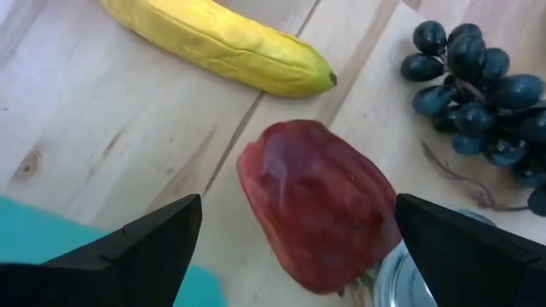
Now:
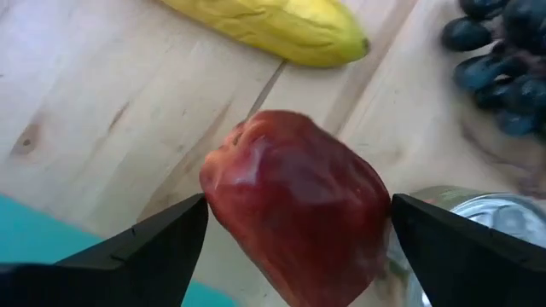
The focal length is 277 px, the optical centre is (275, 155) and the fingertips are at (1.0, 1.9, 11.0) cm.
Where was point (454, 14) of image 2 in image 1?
[411, 49]
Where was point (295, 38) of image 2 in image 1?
[270, 74]
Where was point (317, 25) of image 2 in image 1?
[288, 63]
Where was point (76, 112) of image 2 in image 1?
[73, 140]
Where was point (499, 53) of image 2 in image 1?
[449, 83]
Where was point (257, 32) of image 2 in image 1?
[237, 69]
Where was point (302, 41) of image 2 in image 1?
[276, 76]
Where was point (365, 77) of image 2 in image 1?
[337, 102]
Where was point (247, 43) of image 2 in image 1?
[229, 78]
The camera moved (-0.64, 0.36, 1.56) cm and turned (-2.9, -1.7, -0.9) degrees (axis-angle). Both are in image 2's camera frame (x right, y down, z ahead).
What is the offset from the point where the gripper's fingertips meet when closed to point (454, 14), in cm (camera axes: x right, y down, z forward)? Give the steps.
Match in image 1: (411, 49)
Lens distortion: small
Corrected for the turn = (411, 49) rotated by (2.9, 1.7, 0.9) degrees = (426, 33)
Shift in x = 426 − 454 = -28 px
Pixels from centre = 426 − 275 = 151 px
Depth = (focal length × move right − pixels from centre × move ahead) / shift = (277 × (-0.64) − 151 × 1.56) / (-28) = (-177.28 − 235.56) / (-28) = -412.84 / (-28) = 14.7 cm
Right of the camera ≈ 9.6 cm
Down from the camera ≈ -7.6 cm
From the fingertips = (right, down, depth) − fingertips = (9.6, -7.6, 14.7) − (1.0, 1.9, 11.0) = (8.6, -9.5, 3.7) cm
Would closing now pinch that exact spot? no
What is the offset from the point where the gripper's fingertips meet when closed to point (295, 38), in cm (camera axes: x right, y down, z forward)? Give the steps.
Match in image 1: (270, 74)
Lens distortion: small
Corrected for the turn = (270, 74) rotated by (2.9, 1.7, 0.9) degrees = (280, 59)
Shift in y = 59 − 38 = 21 px
Pixels from centre = 59 − 155 = -96 px
Depth = (focal length × move down − pixels from centre × move ahead) / shift = (277 × 0.36 − (-96) × 1.56) / 21 = (99.72 − (-149.76)) / 21 = 249.48 / 21 = 11.9 cm
Right of the camera = (x − centre x) × depth / focal length = (295 − 275) × 11.9 / 277 = 0.9 cm
Down from the camera = (y − centre y) × depth / focal length = (38 − 155) × 11.9 / 277 = -5.0 cm
From the fingertips = (right, down, depth) − fingertips = (0.9, -5.0, 11.9) − (1.0, 1.9, 11.0) = (-0.1, -6.9, 0.9) cm
Would closing now pinch that exact spot? no
